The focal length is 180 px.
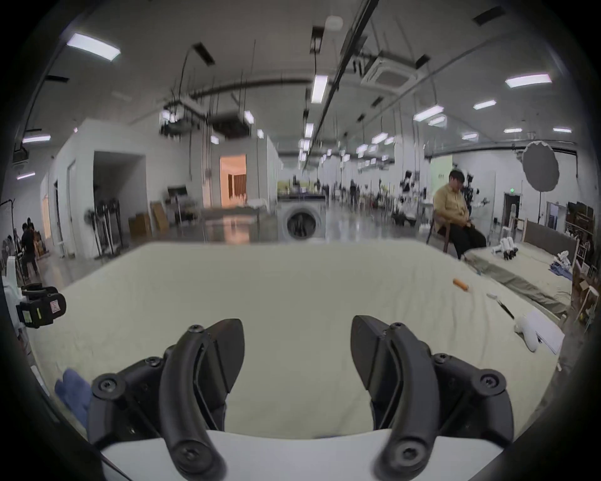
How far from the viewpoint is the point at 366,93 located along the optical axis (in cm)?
539.3

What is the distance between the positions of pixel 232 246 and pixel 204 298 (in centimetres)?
52.9

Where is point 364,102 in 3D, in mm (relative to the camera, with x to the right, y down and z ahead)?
(2924, -6387, 6238)

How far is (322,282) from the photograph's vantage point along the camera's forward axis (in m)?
0.59

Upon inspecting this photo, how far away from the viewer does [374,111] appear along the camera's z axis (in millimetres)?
6748

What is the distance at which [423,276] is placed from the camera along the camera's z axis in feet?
1.92

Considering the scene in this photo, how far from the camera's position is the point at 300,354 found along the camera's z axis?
1.032ft

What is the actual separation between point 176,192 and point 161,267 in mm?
5548

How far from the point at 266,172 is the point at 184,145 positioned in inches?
134.86

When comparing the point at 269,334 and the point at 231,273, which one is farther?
the point at 231,273

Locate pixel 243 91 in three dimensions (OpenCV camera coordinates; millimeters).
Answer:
(-2329, -6036, 5266)

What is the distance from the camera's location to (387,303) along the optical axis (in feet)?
1.50

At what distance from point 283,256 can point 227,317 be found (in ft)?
1.49

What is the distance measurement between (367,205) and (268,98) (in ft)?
22.25

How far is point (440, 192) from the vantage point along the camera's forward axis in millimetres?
1699

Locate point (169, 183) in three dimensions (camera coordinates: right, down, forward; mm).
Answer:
(-4398, -1921, 4729)

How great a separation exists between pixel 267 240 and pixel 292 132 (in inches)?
270.08

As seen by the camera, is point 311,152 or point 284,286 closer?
point 284,286

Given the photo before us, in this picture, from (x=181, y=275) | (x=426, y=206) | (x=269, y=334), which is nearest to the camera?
(x=269, y=334)

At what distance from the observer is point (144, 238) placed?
3392mm

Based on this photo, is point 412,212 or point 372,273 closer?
point 372,273

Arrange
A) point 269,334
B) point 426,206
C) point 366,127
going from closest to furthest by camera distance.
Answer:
1. point 269,334
2. point 426,206
3. point 366,127

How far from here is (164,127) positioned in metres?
3.96
